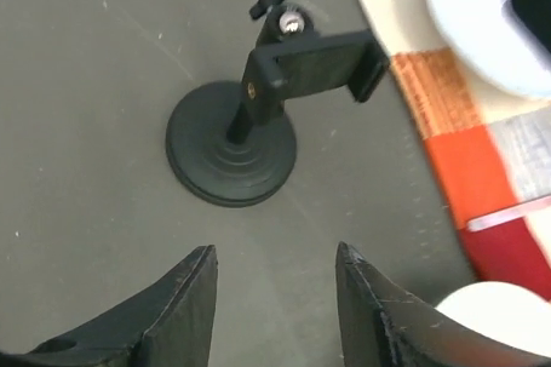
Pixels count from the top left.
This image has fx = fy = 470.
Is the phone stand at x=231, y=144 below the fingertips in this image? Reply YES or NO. NO
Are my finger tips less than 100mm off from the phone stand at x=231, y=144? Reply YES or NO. NO
